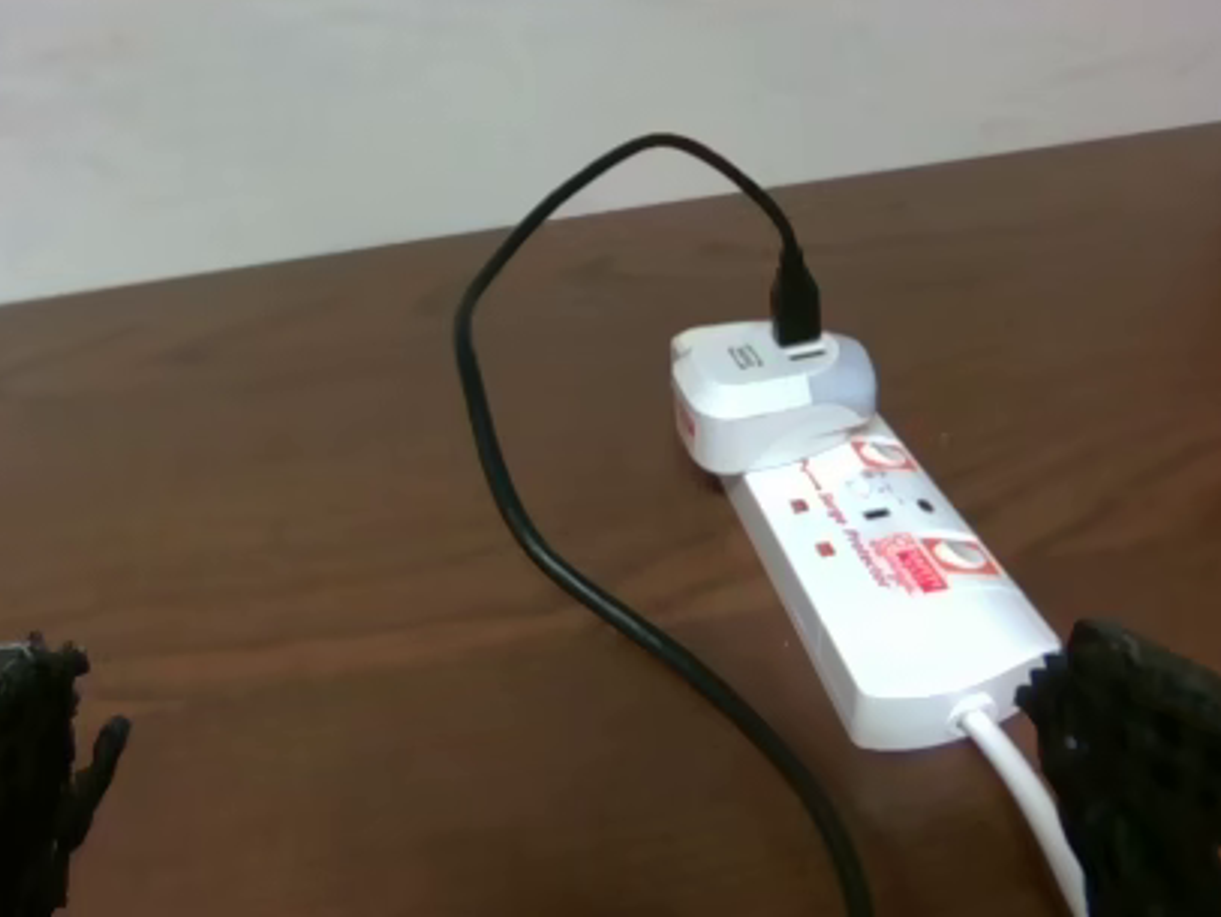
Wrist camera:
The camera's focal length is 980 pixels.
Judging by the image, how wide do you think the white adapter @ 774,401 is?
4.9 cm.
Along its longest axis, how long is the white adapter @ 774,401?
7.0 cm.
